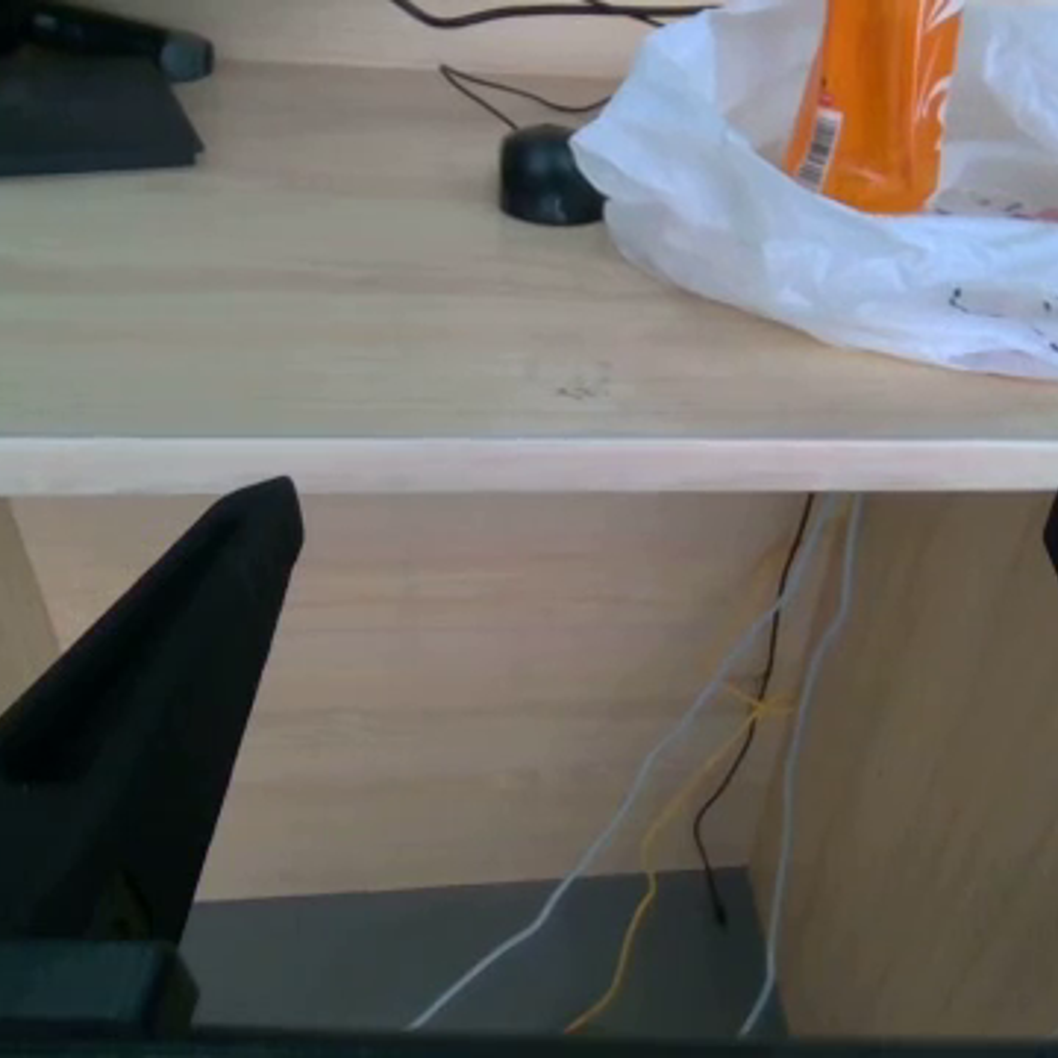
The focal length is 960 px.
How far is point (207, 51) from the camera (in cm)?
58.0
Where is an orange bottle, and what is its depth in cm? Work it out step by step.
Location: (868, 127)
Edges: (807, 90), (941, 110)
Size in pixels = √((941 − 807)² + (110 − 90)²) = 135 px
Real size ≈ 5.6 cm
Depth = focal length × real size ÷ size in pixels = 960 × 5.6 ÷ 135 = 39.8 cm
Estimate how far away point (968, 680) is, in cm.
68.7
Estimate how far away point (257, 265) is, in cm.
37.4
